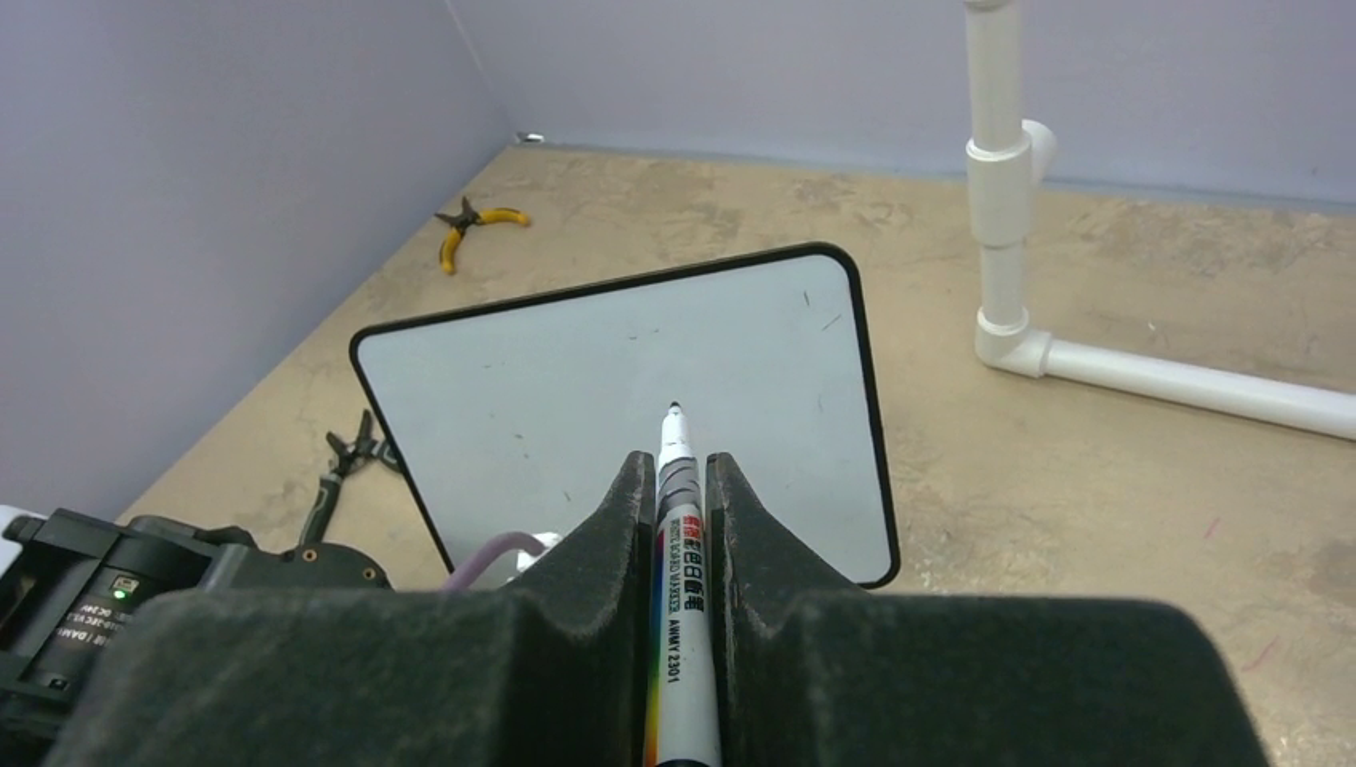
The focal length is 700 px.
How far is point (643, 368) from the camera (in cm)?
37.5
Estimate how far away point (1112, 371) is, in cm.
45.5
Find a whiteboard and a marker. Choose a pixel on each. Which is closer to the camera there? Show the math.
Whiteboard: at (525, 387), depth ≈ 39.1 cm
Marker: at (680, 718), depth ≈ 8.2 cm
Compare the depths: 8.2 < 39.1
Closer to the camera: marker
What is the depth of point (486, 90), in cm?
96.5
